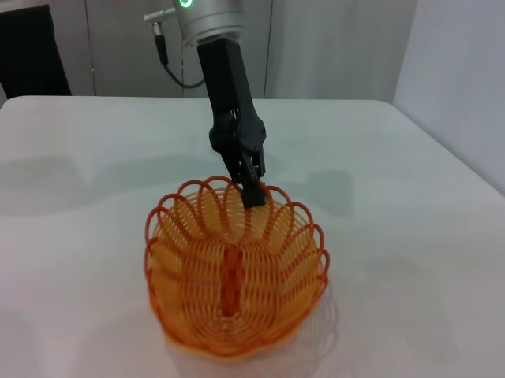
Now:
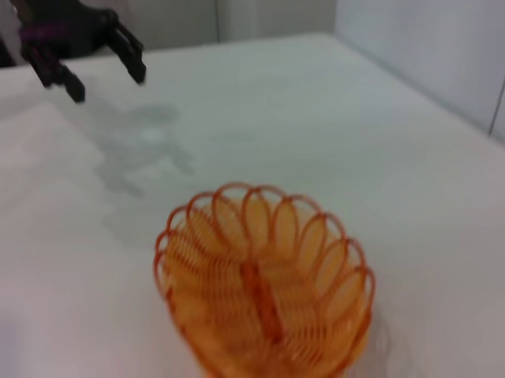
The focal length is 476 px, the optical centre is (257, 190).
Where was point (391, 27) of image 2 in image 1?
[458, 108]
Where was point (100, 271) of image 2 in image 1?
[103, 357]
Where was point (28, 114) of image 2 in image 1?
[60, 150]
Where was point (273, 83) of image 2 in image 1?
[323, 150]
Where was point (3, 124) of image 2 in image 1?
[32, 157]
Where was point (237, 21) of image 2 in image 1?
[285, 76]
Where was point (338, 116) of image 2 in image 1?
[393, 198]
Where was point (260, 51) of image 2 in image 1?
[312, 114]
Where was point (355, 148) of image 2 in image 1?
[412, 240]
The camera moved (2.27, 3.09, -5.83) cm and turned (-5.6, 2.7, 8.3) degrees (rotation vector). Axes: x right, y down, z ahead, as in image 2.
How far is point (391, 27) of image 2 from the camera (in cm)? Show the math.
Same point in image 1: (458, 108)
Lens distortion: small
Corrected for the turn = (458, 108) rotated by (5.6, -2.7, -8.3) degrees = (419, 34)
Parallax in x = 419 - 391 = 28 px
Pixels from centre = 419 - 257 = 162 px
Depth = (focal length * move right - pixels from centre * move ahead) / parallax = (476 * 2.27 - 162 * (-5.83)) / 28 = (1080.52 - (-944.46)) / 28 = 2024.98 / 28 = 72.3 cm
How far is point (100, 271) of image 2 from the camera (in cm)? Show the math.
Same point in image 1: (103, 357)
Lens distortion: small
Corrected for the turn = (103, 357) rotated by (5.6, -2.7, -8.3) degrees = (105, 330)
Parallax in y = 330 - 271 = 59 px
Pixels from centre = 330 - 190 = 140 px
Depth = (focal length * move down - pixels from centre * move ahead) / parallax = (476 * 3.09 - 140 * (-5.83)) / 59 = (1470.84 - (-816.2)) / 59 = 2287.04 / 59 = 38.8 cm
